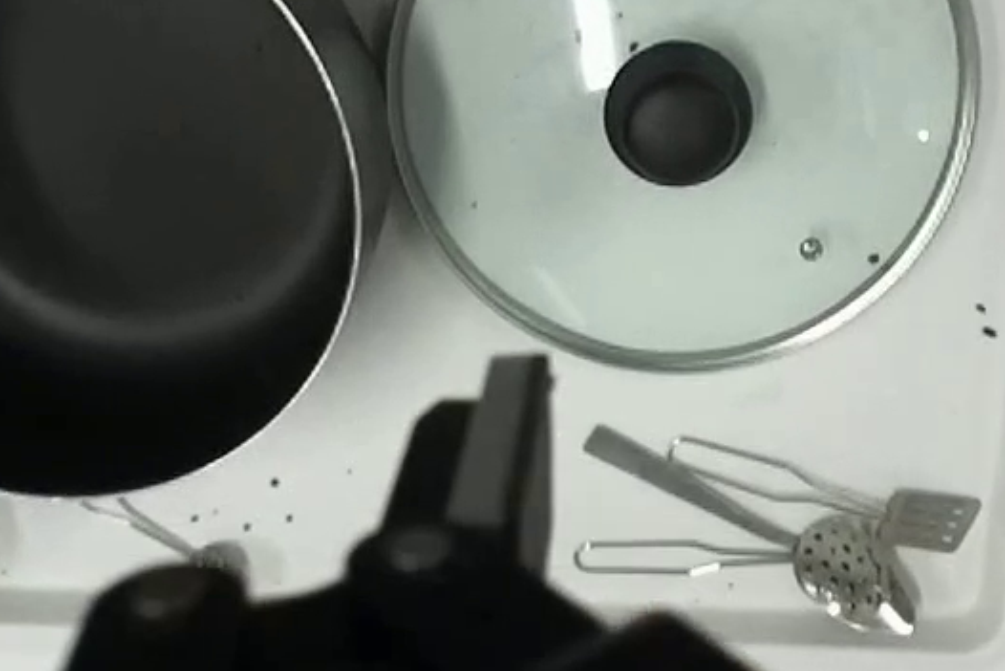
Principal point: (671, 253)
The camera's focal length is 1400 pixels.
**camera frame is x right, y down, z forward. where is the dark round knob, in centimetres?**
(0.4, -5.6, 53.8)

